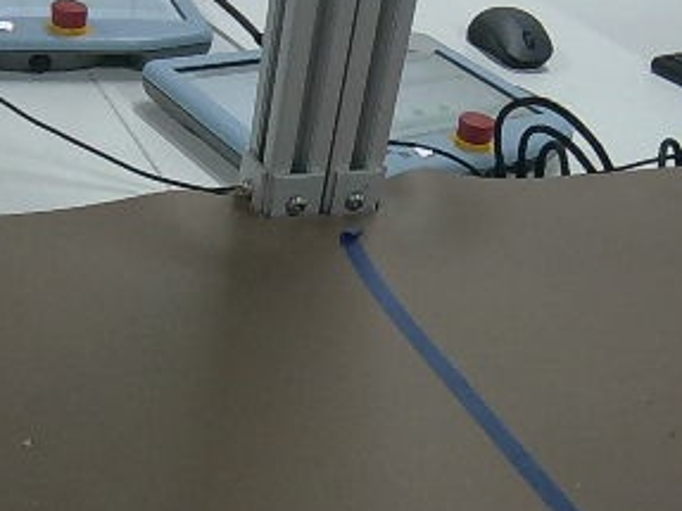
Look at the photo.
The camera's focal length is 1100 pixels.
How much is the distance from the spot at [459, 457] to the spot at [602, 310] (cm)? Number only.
14.8

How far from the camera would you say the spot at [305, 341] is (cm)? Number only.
46.2

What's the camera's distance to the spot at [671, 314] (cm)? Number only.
53.2

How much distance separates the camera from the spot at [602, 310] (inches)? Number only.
20.7

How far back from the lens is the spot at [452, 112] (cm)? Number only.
88.8

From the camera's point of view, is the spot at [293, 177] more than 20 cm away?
Yep.

